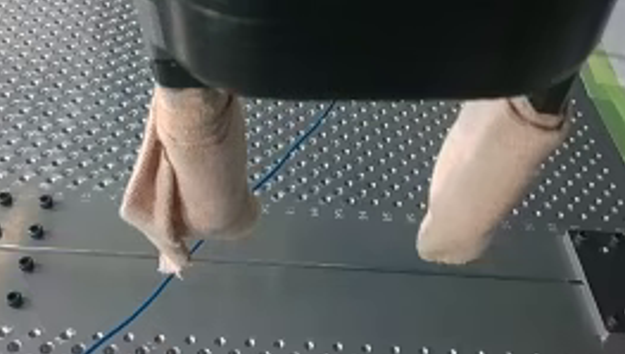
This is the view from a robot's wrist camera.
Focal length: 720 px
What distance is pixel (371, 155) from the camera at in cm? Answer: around 64.0 centimeters
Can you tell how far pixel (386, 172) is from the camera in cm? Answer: around 62.7 centimeters
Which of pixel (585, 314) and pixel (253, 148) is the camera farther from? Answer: pixel (253, 148)
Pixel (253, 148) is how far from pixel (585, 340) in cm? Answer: around 30.3 centimeters
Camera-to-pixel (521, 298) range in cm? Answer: around 54.7 centimeters
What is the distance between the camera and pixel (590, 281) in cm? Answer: around 56.3 centimeters
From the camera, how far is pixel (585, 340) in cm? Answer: around 52.7 centimeters
